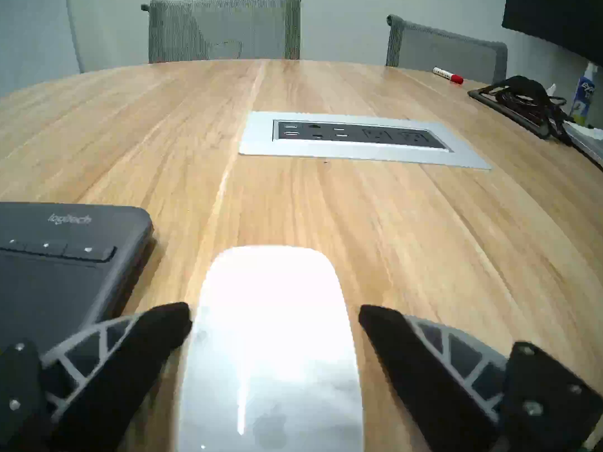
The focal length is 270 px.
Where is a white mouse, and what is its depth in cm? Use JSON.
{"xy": [270, 444], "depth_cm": 6.8}
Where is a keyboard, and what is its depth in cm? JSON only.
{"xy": [10, 273], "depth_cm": 10.8}
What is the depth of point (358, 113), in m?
0.339
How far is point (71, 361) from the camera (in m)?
0.063
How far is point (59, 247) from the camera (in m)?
0.120
